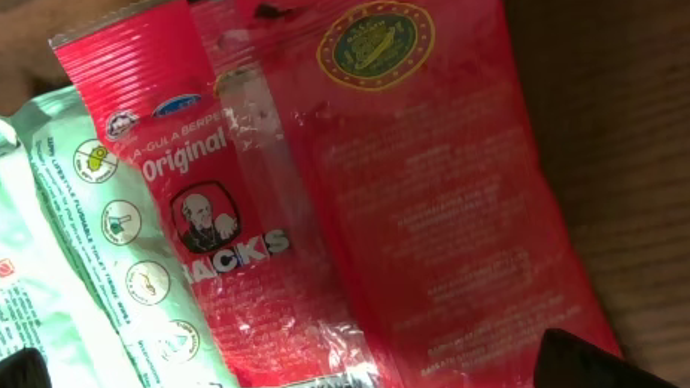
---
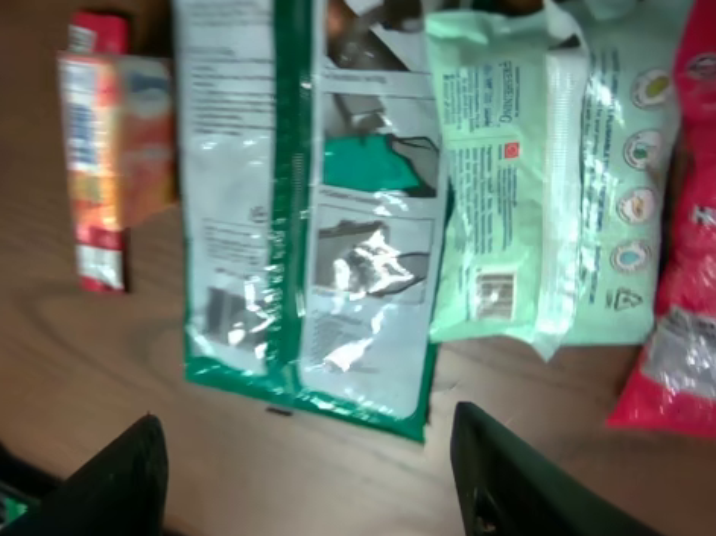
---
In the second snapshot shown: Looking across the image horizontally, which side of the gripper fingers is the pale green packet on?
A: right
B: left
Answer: A: right
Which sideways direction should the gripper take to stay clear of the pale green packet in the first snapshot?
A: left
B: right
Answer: B: right
